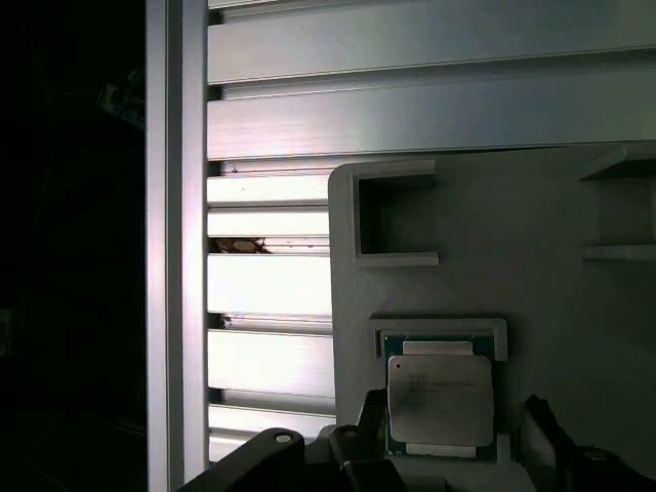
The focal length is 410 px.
Q1. How far away does the spot at [556, 45] sit from the point where this was shot, in inches?
A1. Approx. 6.5in

Q2. How far away does the spot at [273, 84] sit from the point where this was shot, in inches?
A2. Approx. 7.8in

Q3. Check whether the distance from the camera to the spot at [200, 122] is below 11in. Answer yes or no.
A3. Yes

